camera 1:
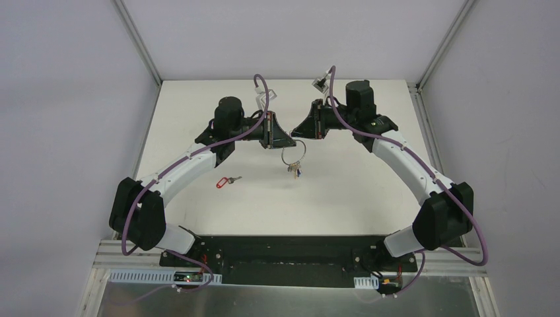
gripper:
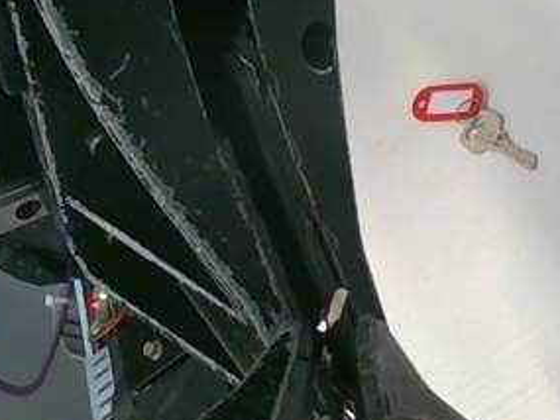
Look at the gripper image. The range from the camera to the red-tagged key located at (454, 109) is 484 mm.
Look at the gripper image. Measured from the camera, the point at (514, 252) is 430 mm away.
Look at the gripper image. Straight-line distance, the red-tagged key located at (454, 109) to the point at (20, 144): 336 mm.
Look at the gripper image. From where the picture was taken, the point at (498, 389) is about 412 mm away.
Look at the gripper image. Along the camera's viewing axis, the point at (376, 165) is 513 mm out.
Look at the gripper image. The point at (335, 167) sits 160 mm from the camera.
